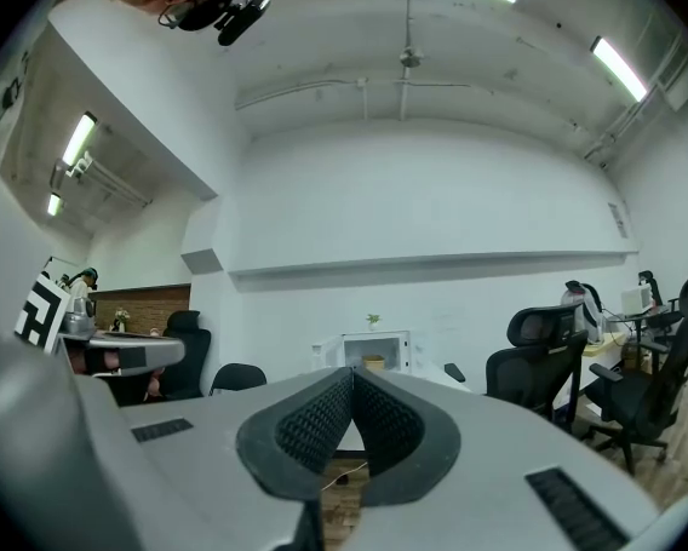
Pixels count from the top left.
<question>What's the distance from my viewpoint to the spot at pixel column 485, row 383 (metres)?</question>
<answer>1.058 metres</answer>
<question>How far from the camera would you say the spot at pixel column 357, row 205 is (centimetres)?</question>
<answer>135.5 centimetres</answer>
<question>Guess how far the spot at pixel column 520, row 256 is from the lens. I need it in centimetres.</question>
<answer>117.2 centimetres</answer>
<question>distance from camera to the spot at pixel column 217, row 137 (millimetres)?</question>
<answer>1291 millimetres</answer>
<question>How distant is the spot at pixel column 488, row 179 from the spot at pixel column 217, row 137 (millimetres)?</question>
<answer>2567 millimetres</answer>
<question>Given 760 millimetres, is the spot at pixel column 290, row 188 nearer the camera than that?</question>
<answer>Nope</answer>
